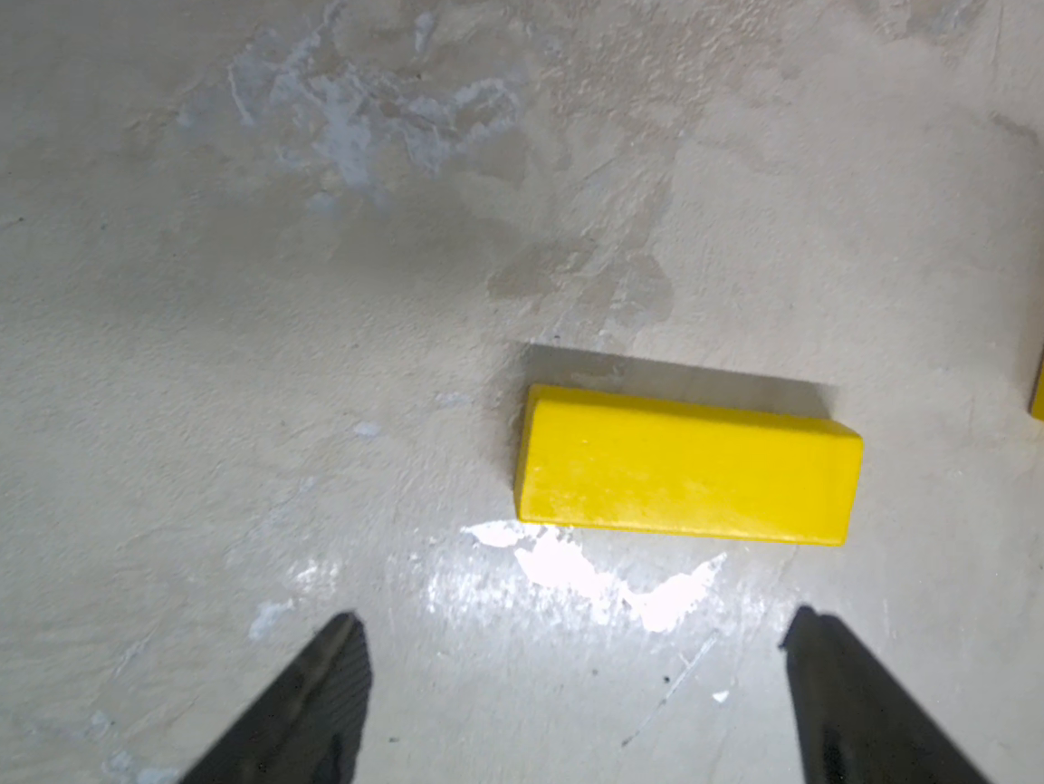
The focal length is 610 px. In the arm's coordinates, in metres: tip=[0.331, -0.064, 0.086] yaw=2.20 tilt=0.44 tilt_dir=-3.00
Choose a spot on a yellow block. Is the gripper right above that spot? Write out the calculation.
Yellow block: pixel (623, 461)
Going straight down, the gripper lands at: (549, 500)
Error right in the picture ≈ 0.019 m
Error up in the picture ≈ 0.008 m
Picture right, in the arm's axes = (cos(yaw), sin(yaw)) = (cos(2.20), sin(2.20)) = (-0.589, 0.808)
Picture up, in the arm's axes = (-sin(yaw), cos(yaw)) = (-0.808, -0.589)
Move = error right × picture right + error up × picture up = 0.019 × (-0.589, 0.808) + 0.008 × (-0.808, -0.589) = (-0.018, 0.011) m
New position = tip + move = (0.331, -0.064) + (-0.018, 0.011) = (0.313, -0.053) m
Distance to move = √((-0.018)² + 0.011²) = 0.021 m
Lined up (within 0.02 m)? 0.021 ≥ 0.02, so no
